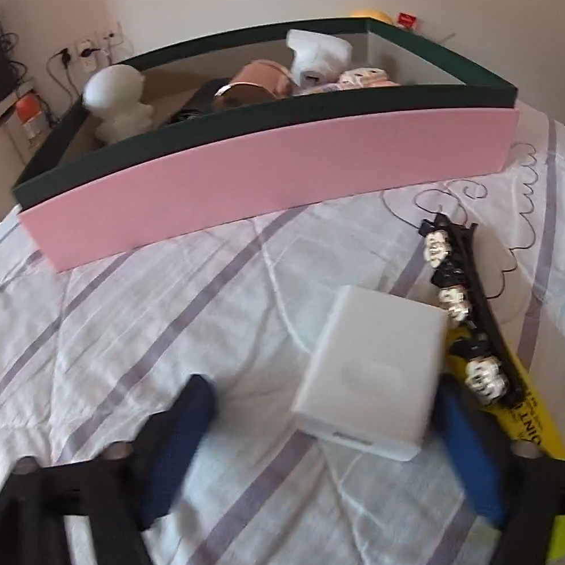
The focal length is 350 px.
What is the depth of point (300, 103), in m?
0.14
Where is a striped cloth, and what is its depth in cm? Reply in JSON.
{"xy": [293, 543], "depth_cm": 8.4}
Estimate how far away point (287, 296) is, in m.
0.14
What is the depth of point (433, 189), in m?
0.18
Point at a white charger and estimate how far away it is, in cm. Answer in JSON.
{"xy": [366, 393], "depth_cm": 9.6}
